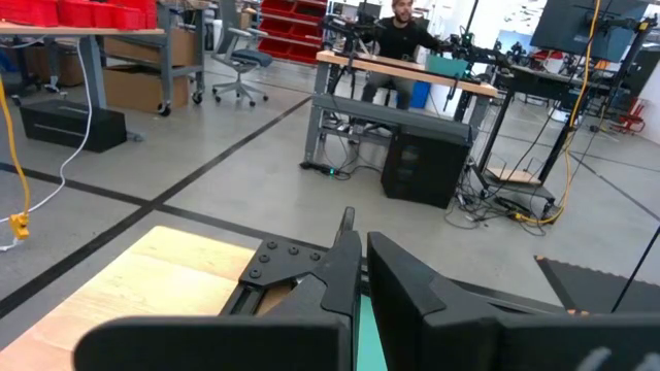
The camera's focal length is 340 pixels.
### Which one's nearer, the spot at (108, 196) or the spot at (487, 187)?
The spot at (108, 196)

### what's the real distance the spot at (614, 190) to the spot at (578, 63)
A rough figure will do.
173cm

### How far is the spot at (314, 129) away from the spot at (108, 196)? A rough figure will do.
135cm

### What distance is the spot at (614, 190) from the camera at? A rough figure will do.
314cm

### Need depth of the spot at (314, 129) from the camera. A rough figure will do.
247cm

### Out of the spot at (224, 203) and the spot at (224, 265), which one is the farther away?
The spot at (224, 203)

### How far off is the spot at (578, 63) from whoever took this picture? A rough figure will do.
210cm

